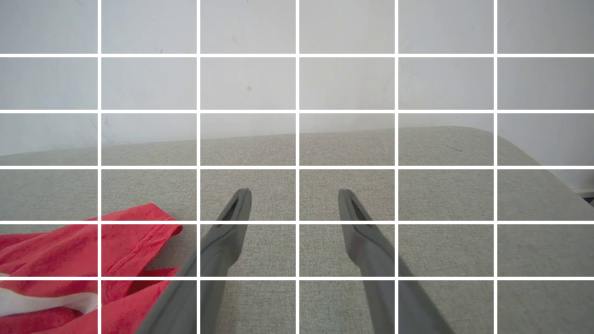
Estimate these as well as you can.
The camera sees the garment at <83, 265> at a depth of 7.0 in.
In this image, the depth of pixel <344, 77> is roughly 16.8 in.
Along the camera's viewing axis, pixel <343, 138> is 14.5 in out.
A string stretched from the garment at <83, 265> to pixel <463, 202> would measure 14.0 in.
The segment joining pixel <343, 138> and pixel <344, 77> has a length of 5.5 in.
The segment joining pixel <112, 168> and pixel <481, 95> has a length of 25.9 in.
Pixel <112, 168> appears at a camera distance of 13.1 in.
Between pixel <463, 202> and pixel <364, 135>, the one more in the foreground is pixel <463, 202>.
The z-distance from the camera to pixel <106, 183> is 11.8 in.
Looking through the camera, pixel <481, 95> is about 16.9 in away.
